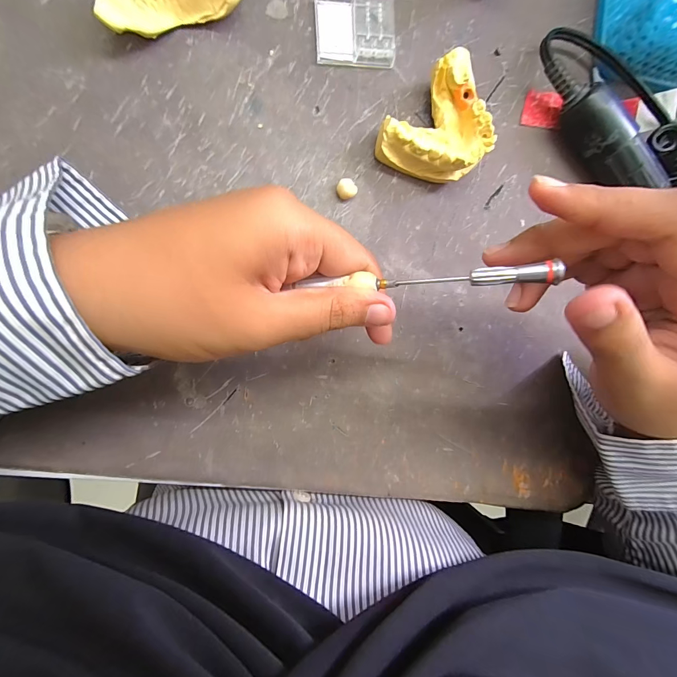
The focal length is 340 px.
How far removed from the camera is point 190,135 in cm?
18.4

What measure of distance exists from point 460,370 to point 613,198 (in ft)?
0.422

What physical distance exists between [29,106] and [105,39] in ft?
0.171

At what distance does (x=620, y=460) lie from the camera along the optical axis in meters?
0.163

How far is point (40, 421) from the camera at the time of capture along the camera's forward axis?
0.603 ft

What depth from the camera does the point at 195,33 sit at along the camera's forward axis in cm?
18.0

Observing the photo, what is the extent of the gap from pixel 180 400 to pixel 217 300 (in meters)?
0.112

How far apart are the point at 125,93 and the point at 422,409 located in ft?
0.802

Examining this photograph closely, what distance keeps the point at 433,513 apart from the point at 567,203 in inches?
8.61

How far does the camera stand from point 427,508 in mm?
248

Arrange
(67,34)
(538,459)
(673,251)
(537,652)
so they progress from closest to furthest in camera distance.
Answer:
(673,251) → (537,652) → (67,34) → (538,459)

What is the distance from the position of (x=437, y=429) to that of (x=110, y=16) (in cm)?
27.9

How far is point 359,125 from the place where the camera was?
0.197 metres

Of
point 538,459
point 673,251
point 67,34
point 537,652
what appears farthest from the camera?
point 538,459

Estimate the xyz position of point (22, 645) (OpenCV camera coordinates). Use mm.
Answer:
(-105, 103, 112)

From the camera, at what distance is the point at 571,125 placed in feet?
0.654

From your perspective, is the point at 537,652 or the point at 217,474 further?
the point at 217,474

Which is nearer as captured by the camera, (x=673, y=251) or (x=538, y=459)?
(x=673, y=251)

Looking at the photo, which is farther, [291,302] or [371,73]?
[371,73]

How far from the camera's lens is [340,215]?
0.652 ft

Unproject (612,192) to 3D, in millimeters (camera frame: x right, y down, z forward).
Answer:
(89, -47, 109)

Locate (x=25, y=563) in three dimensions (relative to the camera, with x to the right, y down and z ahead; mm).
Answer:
(-113, 82, 122)

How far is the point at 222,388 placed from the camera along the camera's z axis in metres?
0.196
